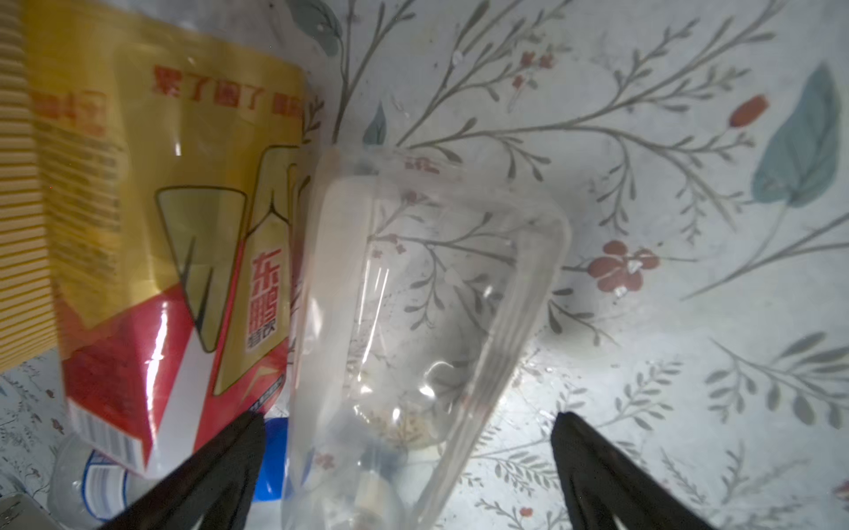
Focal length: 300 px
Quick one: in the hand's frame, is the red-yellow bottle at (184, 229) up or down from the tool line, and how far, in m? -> up 0.058 metres
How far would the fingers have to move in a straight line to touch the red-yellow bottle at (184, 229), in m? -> 0.084 metres
